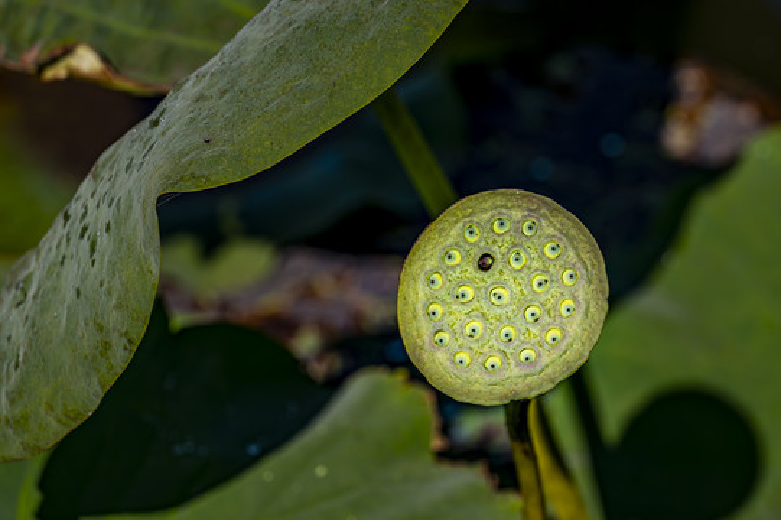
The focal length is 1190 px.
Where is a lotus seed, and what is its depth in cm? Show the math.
Pixel: (503, 296)
Endpoints: (433, 383), (566, 213)
Span in pixels = sqrt((566 - 433)**2 + (383 - 213)**2) = 216 px
Physical span ~ 9.5 cm
Depth = focal length * physical span / span in pixels = 1190 * 9.5 / 216 = 52.3 cm
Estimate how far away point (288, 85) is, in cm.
52.6
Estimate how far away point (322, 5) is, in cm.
55.7
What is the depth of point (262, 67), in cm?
54.5
